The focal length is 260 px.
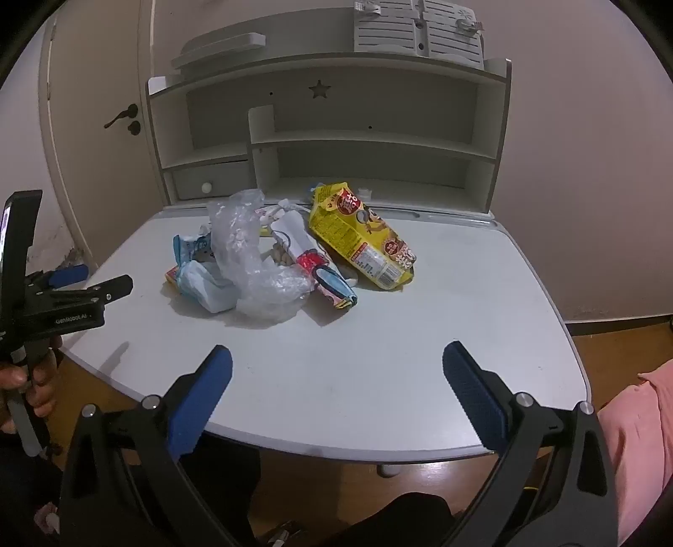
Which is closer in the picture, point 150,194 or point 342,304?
point 342,304

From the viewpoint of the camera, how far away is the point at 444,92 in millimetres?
435

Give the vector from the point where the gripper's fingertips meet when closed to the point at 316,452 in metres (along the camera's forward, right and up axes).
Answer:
(0.032, -0.018, -0.098)

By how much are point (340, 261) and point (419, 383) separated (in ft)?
0.564

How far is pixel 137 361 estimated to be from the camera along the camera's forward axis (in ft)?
0.696

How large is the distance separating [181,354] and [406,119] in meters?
0.602

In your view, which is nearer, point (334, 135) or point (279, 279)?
point (279, 279)

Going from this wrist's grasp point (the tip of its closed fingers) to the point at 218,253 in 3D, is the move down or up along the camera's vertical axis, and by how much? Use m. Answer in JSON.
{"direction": "up", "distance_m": 0.058}

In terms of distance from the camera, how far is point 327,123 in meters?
0.521

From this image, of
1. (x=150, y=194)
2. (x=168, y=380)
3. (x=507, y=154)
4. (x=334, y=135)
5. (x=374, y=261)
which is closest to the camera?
(x=168, y=380)

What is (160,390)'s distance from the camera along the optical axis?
0.191m

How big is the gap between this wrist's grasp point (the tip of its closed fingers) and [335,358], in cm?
11.0

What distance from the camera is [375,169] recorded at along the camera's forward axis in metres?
0.583

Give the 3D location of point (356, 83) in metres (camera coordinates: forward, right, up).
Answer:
(0.454, 0.039, 0.422)

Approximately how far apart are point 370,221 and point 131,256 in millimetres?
432

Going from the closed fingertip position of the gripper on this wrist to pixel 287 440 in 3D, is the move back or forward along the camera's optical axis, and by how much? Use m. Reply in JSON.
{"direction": "forward", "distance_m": 0.040}

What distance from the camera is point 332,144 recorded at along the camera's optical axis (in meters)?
0.426

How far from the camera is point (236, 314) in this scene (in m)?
0.273

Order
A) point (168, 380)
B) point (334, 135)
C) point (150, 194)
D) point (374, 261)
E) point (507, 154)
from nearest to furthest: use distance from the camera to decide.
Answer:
point (168, 380), point (374, 261), point (334, 135), point (507, 154), point (150, 194)

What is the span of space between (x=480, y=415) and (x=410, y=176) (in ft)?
1.970

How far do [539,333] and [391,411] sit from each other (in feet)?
0.675

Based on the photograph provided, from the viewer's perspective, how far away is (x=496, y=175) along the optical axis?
412 mm

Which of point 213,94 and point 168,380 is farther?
point 213,94

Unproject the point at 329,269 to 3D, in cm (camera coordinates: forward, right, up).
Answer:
(26.9, -0.9, 0.6)

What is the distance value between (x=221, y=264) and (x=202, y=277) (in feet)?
0.118

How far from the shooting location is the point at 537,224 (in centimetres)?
62.4

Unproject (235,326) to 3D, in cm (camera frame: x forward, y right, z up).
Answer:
(26.0, -11.1, -5.5)
